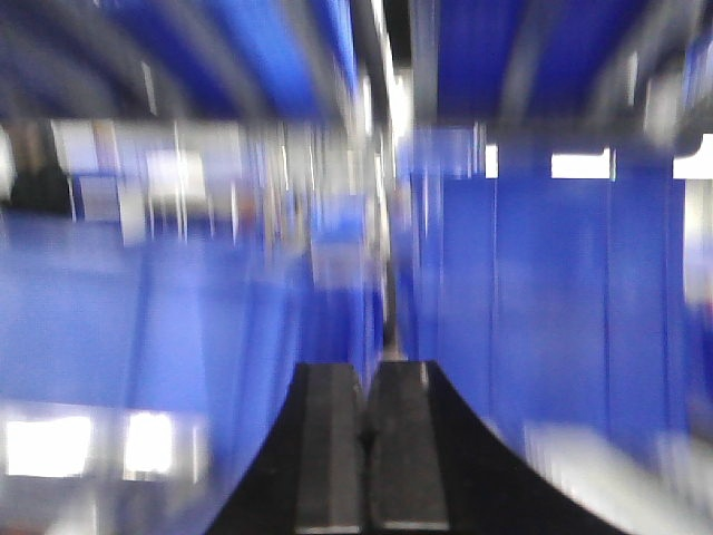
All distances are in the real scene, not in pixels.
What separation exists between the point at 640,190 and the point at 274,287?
1.516 ft

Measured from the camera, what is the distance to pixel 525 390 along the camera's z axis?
24.88 inches

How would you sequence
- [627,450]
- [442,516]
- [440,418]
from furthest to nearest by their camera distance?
[627,450]
[440,418]
[442,516]

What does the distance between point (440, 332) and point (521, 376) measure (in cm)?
10.3

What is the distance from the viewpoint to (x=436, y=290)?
25.93 inches

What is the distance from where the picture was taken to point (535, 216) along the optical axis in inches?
25.78

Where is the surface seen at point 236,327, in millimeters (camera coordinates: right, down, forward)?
(-98, 62, 456)

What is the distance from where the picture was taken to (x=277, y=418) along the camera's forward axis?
9.7 cm

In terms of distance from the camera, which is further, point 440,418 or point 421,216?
point 421,216

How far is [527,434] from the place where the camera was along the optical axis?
24.20 inches

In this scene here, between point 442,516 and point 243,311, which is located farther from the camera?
point 243,311

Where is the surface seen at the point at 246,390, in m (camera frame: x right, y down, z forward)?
(-0.088, 0.113, 0.450)

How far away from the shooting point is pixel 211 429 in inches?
17.73

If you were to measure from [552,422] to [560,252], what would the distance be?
0.638 ft

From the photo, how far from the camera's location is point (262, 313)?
0.45m

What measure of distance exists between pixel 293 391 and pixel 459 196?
23.19 inches

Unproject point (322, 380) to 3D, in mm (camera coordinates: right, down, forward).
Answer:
(-6, 25, 107)

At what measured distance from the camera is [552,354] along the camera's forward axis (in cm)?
63.3

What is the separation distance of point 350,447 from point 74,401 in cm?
45.6

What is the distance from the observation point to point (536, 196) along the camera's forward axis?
662 mm

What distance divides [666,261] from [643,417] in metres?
0.18

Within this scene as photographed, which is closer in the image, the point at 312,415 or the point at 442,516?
the point at 442,516

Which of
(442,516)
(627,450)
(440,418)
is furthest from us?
(627,450)
